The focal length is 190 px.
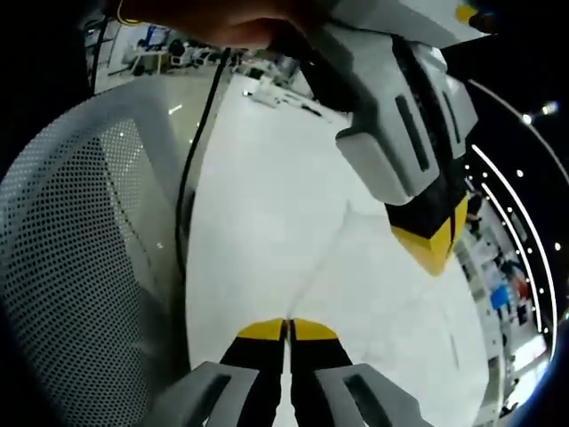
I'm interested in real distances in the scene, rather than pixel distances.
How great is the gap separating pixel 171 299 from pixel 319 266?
190mm

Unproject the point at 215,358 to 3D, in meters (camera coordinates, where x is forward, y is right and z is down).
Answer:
(0.130, -0.062, 0.119)

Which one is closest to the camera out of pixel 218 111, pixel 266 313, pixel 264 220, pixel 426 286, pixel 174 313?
pixel 174 313

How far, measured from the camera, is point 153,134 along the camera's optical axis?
152 millimetres

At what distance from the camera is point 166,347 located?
0.117 m

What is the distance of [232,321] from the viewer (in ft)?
0.527

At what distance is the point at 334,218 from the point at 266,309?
0.220 metres

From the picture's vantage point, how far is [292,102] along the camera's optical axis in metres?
0.910

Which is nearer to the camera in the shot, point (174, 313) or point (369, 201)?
point (174, 313)

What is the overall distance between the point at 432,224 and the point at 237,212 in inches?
8.90

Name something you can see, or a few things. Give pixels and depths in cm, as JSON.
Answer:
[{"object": "bag", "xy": [391, 303], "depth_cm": 27.0}]

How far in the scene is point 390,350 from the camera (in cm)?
20.7

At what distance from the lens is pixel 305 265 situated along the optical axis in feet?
0.802

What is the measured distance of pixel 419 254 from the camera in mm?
82

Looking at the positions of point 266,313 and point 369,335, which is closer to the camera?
point 266,313

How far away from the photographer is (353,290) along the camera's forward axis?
9.96 inches

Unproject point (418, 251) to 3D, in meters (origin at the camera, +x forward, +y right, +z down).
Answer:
(0.080, 0.069, 0.013)

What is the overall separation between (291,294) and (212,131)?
363mm
